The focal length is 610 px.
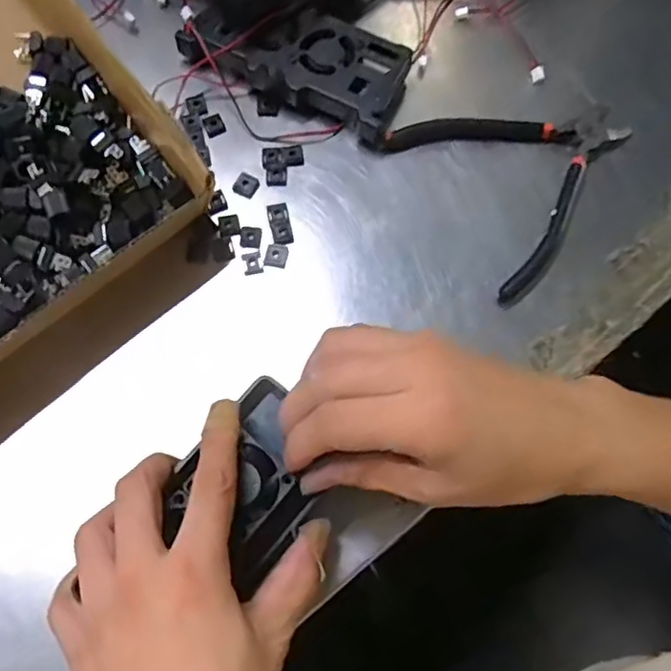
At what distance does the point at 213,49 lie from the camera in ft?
1.290

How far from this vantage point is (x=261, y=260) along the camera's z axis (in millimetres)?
364

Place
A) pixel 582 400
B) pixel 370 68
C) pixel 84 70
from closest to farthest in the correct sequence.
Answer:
pixel 582 400, pixel 84 70, pixel 370 68

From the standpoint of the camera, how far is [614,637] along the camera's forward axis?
1.549ft

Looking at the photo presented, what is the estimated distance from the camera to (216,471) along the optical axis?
266 mm

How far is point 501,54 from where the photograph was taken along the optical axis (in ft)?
1.395

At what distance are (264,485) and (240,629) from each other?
0.067 metres

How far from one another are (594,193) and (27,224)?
0.335 meters

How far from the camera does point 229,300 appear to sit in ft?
1.181

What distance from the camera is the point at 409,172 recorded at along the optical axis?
0.389m

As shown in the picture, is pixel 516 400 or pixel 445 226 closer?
pixel 516 400

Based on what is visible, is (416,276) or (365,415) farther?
(416,276)

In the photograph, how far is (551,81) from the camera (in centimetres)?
41.5

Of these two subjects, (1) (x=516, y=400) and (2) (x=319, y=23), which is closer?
(1) (x=516, y=400)

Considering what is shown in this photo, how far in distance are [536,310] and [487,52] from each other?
0.633ft

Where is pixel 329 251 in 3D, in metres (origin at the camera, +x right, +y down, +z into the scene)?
(-0.005, -0.051, 0.368)

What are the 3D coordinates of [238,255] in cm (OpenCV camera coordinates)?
(-6.0, -4.9, 36.5)

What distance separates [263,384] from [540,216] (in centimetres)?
19.9

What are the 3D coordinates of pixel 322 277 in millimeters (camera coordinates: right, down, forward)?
(-9, -35, 365)

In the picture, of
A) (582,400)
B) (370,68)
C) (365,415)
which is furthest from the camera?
(370,68)

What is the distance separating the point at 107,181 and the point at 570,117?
289mm

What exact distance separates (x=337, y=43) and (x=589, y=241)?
0.657ft

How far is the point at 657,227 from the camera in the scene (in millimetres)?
387
